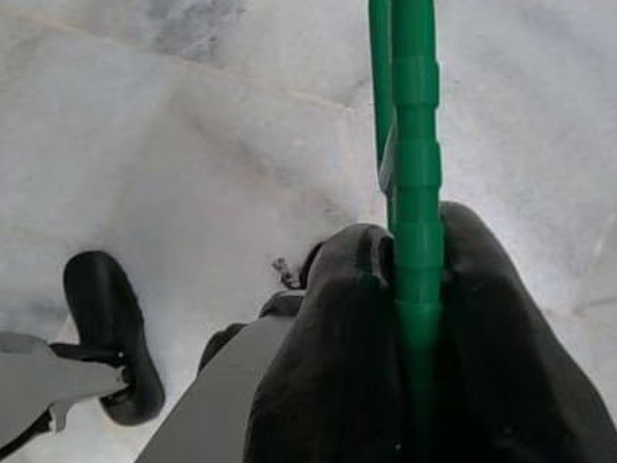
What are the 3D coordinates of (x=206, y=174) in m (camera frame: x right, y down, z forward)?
(-0.112, -0.062, 0.652)

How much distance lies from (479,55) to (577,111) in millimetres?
124

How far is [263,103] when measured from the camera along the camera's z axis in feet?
2.12

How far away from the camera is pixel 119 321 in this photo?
643 mm

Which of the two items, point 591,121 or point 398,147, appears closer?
point 398,147

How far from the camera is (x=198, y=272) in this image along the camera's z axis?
656 mm

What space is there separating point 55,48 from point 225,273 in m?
0.31

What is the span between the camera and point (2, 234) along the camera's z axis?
2.174 ft

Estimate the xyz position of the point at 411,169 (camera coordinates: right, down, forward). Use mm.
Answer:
(12, -7, 69)

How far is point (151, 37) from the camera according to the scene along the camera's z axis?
0.65m

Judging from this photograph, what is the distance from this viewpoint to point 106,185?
25.84 inches

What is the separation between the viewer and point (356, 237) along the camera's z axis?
0.268ft

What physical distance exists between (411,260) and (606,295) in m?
0.66

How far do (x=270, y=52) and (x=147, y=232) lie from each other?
24.0 centimetres

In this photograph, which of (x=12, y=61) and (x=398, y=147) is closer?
(x=398, y=147)

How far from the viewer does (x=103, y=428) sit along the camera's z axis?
666 millimetres
